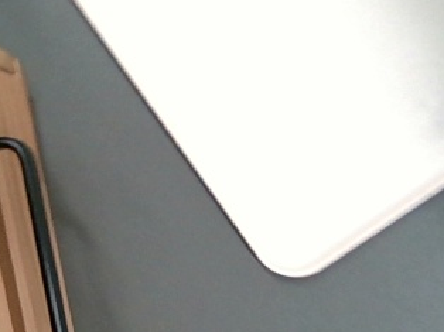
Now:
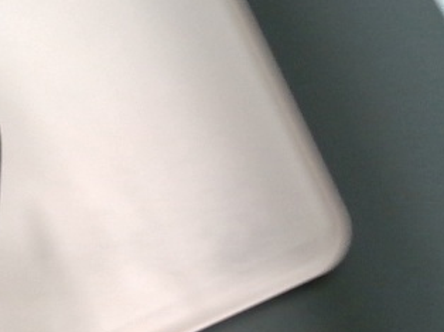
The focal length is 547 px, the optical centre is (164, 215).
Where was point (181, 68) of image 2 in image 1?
out of view
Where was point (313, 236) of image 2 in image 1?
out of view
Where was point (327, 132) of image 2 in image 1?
out of view
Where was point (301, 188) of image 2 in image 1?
out of view
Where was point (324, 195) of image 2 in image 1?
out of view
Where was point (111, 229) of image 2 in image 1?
[333, 120]
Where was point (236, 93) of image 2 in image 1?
out of view
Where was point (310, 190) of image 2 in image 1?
out of view
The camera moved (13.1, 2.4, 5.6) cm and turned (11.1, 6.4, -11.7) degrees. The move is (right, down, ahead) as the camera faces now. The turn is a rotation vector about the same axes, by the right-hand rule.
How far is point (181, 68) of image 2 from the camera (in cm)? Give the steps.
Same point in image 1: out of view, so can't triangulate
Estimated depth ≈ 42.2 cm
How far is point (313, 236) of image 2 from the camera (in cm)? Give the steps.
Same point in image 1: out of view, so can't triangulate
Estimated depth ≈ 40.8 cm
